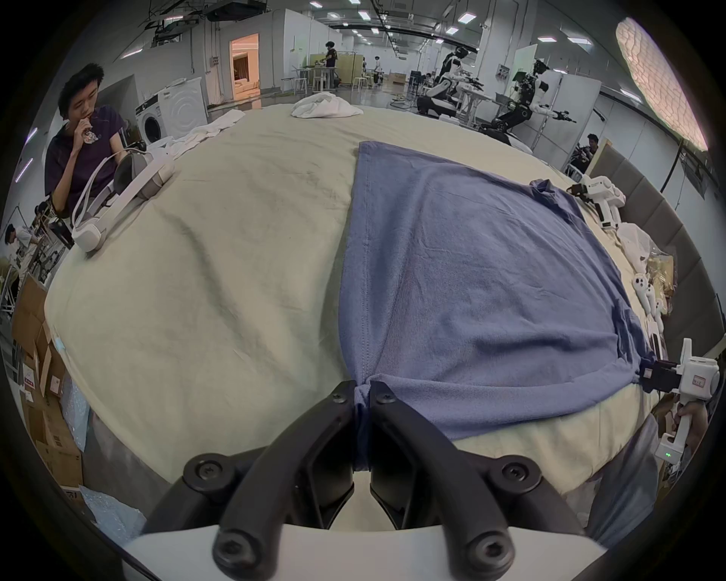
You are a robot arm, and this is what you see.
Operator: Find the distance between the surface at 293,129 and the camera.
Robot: 17.3 inches
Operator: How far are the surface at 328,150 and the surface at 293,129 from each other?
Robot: 8.4 inches
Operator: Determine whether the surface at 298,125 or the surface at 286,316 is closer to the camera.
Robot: The surface at 286,316
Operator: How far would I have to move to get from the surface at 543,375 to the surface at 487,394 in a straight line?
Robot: 3.3 inches
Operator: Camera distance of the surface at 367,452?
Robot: 3.3 inches
